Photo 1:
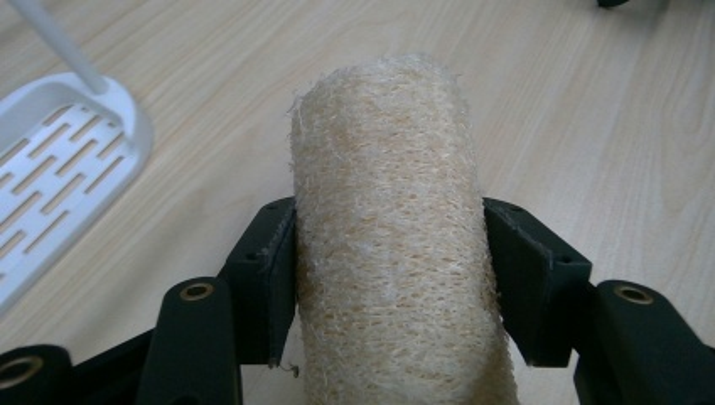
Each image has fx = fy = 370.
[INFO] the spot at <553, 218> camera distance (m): 0.167
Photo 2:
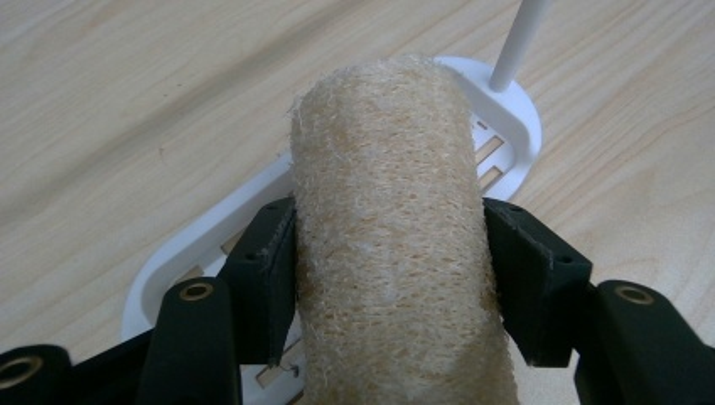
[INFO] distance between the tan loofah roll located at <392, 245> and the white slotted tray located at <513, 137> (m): 0.102
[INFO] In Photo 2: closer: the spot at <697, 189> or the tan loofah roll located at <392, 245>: tan loofah roll located at <392, 245>
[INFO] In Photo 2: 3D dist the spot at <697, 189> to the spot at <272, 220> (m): 0.163
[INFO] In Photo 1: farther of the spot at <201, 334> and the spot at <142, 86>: spot at <142, 86>
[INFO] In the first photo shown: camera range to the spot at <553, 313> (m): 0.067
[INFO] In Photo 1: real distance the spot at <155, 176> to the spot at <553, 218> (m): 0.183
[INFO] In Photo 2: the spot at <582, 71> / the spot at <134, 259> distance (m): 0.204
